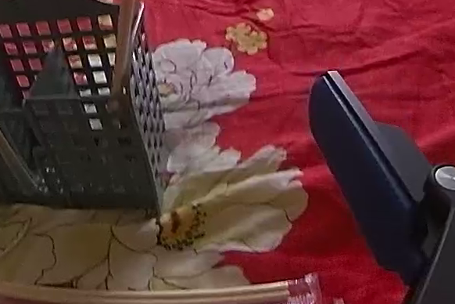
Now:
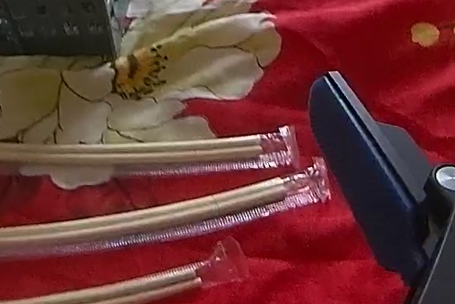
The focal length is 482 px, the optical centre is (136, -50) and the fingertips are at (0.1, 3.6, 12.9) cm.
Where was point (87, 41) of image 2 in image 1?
[132, 197]
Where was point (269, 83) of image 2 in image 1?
[296, 235]
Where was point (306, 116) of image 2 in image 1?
[328, 262]
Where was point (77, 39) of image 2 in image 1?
[123, 196]
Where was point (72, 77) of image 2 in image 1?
[120, 231]
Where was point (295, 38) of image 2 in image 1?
[320, 195]
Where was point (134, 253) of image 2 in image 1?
out of view
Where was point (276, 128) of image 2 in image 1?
[302, 275]
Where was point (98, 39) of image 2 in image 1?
[143, 197]
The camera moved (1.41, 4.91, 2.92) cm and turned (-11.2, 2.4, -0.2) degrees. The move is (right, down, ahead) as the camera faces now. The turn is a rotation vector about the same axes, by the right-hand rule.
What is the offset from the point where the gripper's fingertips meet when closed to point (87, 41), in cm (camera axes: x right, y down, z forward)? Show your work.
In image 1: (132, 197)
Lens distortion: too large to triangulate
Depth ≈ 27.6 cm
Right of the camera = (x - centre x) × depth / focal length = (87 - 136) × 27.6 / 482 = -2.8 cm
Down from the camera = (y - centre y) × depth / focal length = (41 - (-50)) × 27.6 / 482 = 5.2 cm
From the fingertips = (right, down, depth) - fingertips = (-2.8, 5.2, 27.6) - (0.1, 3.6, 12.9) = (-2.9, 1.6, 14.7) cm
Would closing now pinch that exact spot? no
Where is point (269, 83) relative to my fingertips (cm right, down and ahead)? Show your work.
In image 1: (296, 235)
Lens distortion: too large to triangulate
Depth ≈ 23.7 cm
Right of the camera ≈ 6.9 cm
Down from the camera ≈ 6.9 cm
From the fingertips = (right, down, depth) - fingertips = (6.9, 6.9, 23.7) - (0.1, 3.6, 12.9) = (6.8, 3.3, 10.8) cm
Would closing now pinch that exact spot? no
